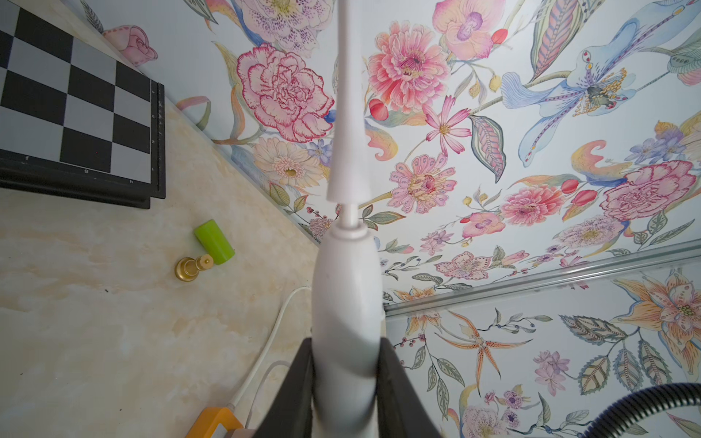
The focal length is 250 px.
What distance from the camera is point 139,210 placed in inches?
11.74

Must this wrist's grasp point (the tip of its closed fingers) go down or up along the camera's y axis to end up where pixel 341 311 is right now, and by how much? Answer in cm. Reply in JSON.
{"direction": "up", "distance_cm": 2.5}

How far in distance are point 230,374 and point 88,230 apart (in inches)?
9.15

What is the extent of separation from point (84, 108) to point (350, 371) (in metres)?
0.354

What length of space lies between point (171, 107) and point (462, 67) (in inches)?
17.46

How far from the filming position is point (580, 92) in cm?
37.7

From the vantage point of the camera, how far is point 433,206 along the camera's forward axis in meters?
0.556

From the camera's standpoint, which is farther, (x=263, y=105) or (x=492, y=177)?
(x=492, y=177)

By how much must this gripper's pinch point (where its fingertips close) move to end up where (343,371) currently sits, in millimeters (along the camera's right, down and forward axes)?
(-1, -6, -22)

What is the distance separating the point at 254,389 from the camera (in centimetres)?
35.8

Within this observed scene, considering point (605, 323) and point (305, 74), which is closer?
point (305, 74)

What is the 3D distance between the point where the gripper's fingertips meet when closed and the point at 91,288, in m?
0.293

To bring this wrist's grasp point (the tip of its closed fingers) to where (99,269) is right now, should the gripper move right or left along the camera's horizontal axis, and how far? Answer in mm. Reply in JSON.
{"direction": "left", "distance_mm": 254}

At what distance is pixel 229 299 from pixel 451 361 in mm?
692

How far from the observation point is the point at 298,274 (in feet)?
1.712

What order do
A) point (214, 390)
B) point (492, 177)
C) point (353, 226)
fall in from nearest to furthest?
1. point (353, 226)
2. point (214, 390)
3. point (492, 177)

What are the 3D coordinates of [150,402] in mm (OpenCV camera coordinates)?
(-204, 184, 255)

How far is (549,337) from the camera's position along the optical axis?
663 millimetres

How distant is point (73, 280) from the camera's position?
0.764 ft

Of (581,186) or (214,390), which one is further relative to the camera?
(581,186)

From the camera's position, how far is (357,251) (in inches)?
2.71

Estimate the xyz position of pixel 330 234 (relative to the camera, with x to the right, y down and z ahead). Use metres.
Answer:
(-0.005, 0.006, 0.072)

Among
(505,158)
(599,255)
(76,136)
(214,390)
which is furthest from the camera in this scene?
(599,255)

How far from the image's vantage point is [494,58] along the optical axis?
1.137 ft

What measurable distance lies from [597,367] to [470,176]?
1.816ft

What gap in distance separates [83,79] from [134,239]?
0.545 ft

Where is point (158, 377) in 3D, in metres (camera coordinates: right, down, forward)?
(-0.205, 0.167, 0.266)
